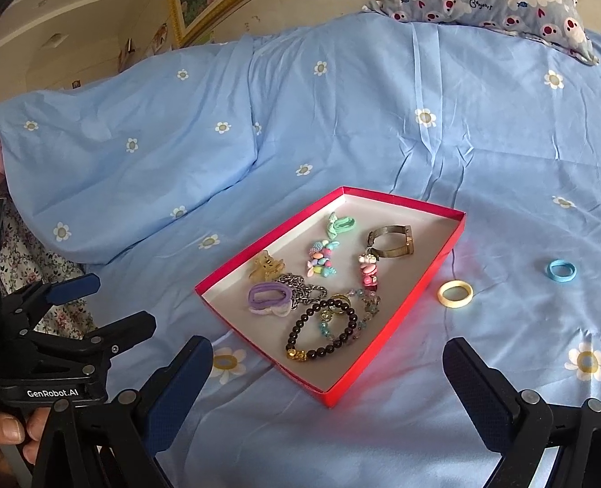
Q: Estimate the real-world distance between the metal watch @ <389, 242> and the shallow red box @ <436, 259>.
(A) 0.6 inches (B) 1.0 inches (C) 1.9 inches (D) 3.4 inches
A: D
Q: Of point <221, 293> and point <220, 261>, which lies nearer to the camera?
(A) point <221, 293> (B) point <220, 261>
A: A
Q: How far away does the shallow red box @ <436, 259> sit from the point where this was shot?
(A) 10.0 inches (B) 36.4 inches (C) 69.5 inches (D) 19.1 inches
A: A
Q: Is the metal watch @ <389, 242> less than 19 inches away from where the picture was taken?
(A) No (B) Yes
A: B
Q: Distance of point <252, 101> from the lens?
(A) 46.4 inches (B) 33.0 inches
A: B
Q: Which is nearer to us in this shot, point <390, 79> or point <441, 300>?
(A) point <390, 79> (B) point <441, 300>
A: B
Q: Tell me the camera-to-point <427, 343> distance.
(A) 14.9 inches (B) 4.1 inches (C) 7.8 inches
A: C
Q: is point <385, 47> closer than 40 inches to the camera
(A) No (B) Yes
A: B
